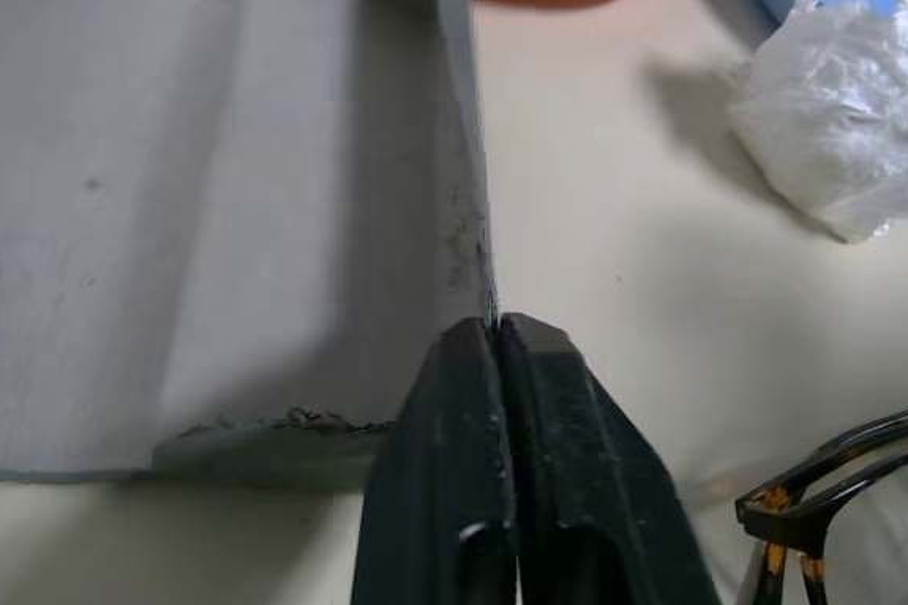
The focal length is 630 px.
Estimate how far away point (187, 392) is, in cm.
11.7
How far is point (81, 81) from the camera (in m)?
0.149
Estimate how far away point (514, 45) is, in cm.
19.9
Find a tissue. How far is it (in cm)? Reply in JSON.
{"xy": [832, 111], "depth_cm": 18.0}
